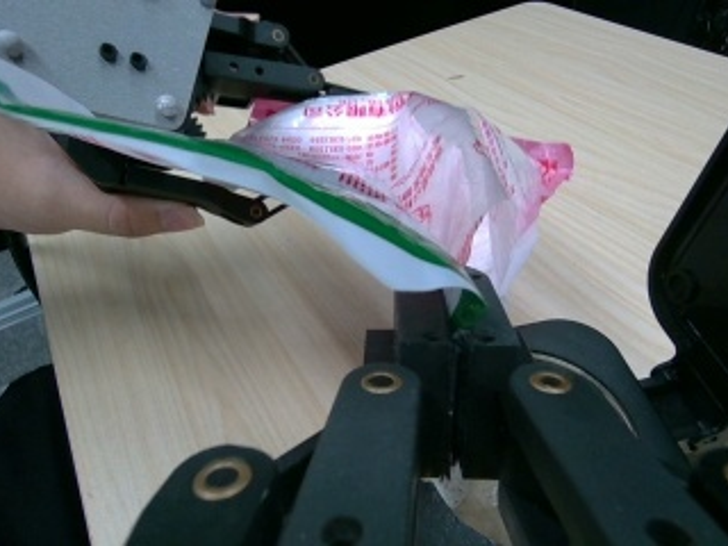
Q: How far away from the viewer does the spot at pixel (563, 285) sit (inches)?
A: 10.7 in.
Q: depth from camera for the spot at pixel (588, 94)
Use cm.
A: About 42.1 cm from the camera.
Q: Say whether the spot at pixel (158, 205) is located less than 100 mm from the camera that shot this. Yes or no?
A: No
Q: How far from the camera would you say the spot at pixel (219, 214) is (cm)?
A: It's about 21.6 cm away.
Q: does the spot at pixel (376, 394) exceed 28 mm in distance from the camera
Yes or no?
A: Yes
